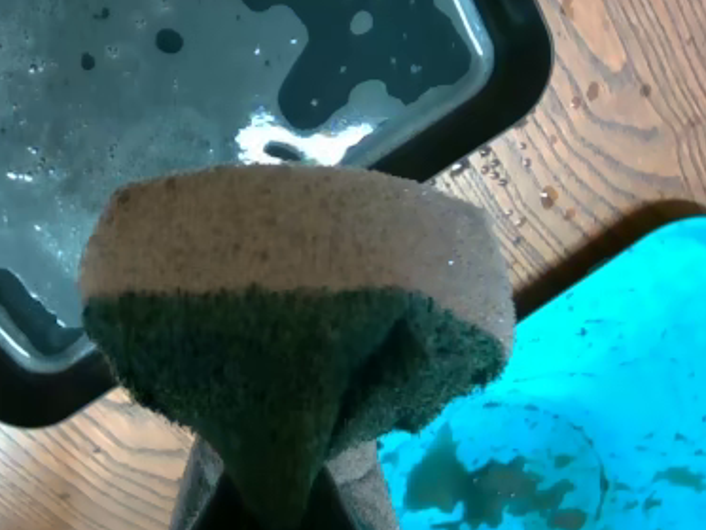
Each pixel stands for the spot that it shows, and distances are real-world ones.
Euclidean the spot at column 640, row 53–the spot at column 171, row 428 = 28.5 cm
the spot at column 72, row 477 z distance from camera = 30.4 cm
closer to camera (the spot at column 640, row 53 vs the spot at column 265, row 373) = the spot at column 265, row 373
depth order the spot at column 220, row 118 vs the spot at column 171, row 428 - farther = the spot at column 171, row 428
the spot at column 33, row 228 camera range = 25.0 cm
